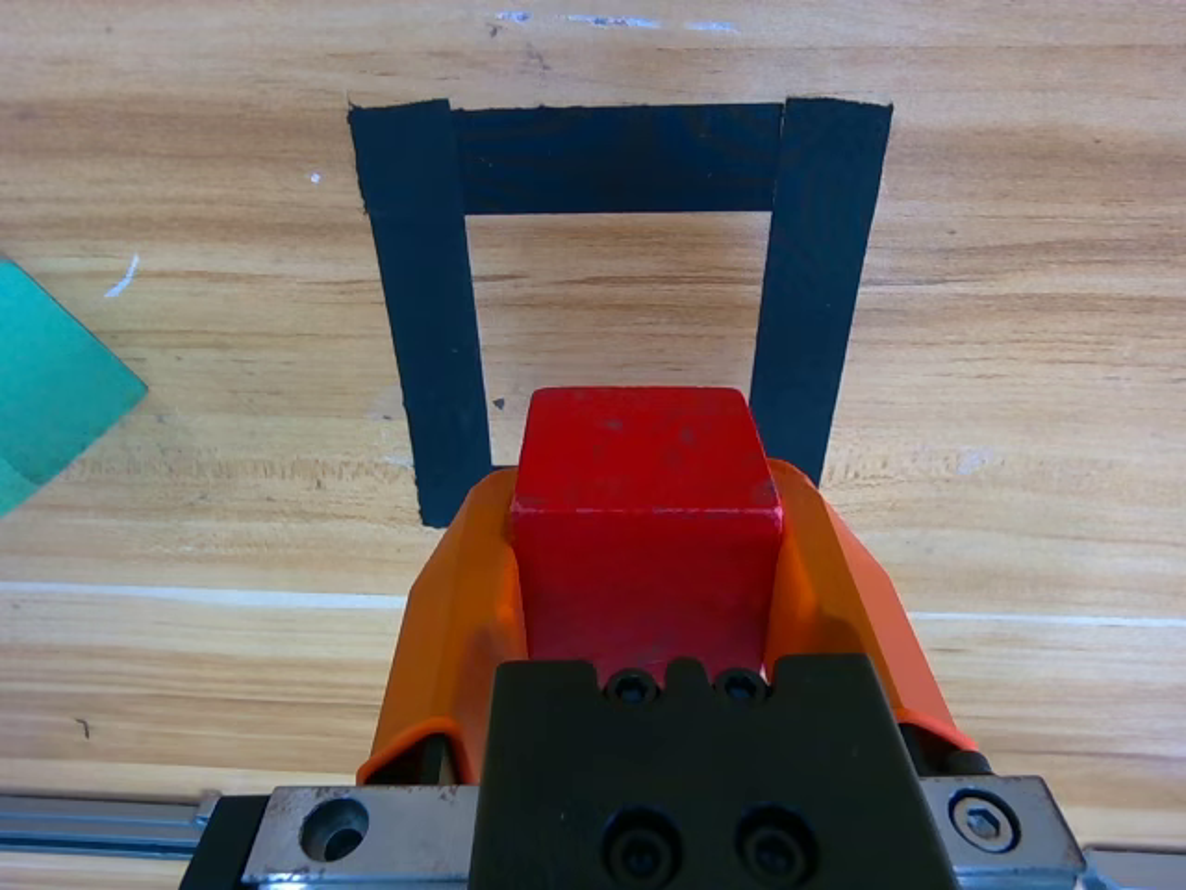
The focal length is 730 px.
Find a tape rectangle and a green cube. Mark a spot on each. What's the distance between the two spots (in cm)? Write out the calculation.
Tape rectangle: pixel (428, 316), depth ≈ 16.2 cm
Green cube: pixel (47, 390), depth ≈ 15.3 cm
Gap across the image ≈ 8.1 cm
Depth gap = 16.2 - 15.3 = 0.9 cm
Total distance = √(gap across the image² + depth gap²) = √(8.1² + 0.9²) = 8.1 cm
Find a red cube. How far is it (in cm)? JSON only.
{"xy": [643, 503], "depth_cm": 10.8}
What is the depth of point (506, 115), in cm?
13.8
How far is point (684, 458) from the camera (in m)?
0.116
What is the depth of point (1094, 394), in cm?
16.3
